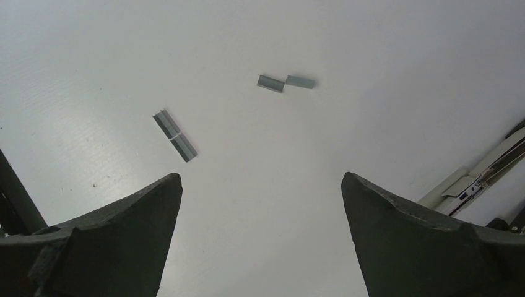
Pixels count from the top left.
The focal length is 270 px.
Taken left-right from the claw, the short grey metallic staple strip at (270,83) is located 1 cm right.
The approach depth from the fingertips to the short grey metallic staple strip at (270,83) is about 20 cm.
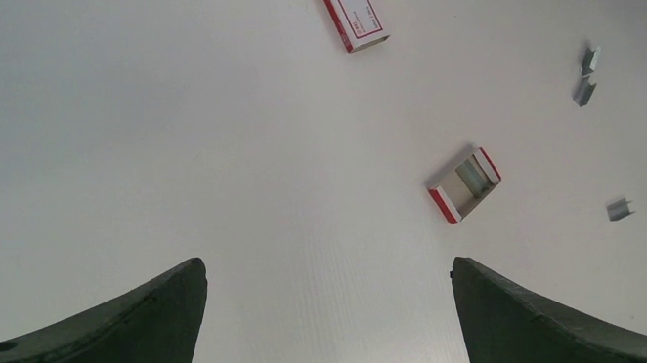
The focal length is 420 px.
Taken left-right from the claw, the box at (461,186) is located 12 cm right.
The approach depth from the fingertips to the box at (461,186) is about 18 cm.
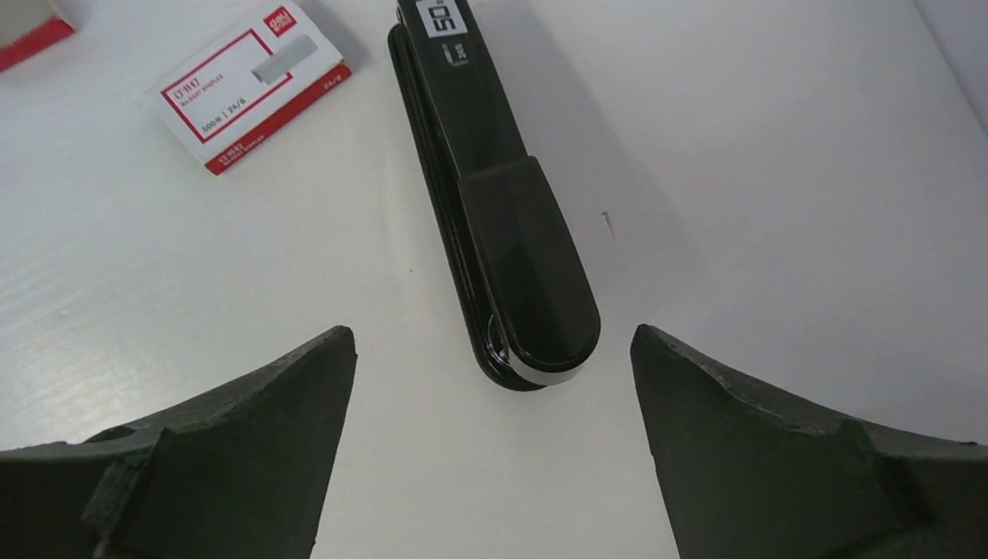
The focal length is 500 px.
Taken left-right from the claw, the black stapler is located 1 cm right.
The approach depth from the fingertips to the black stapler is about 1 cm.
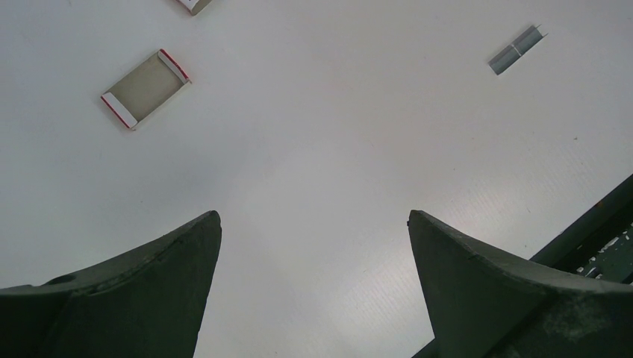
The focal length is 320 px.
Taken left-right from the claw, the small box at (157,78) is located 14 cm left.
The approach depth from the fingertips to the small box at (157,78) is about 17 cm.
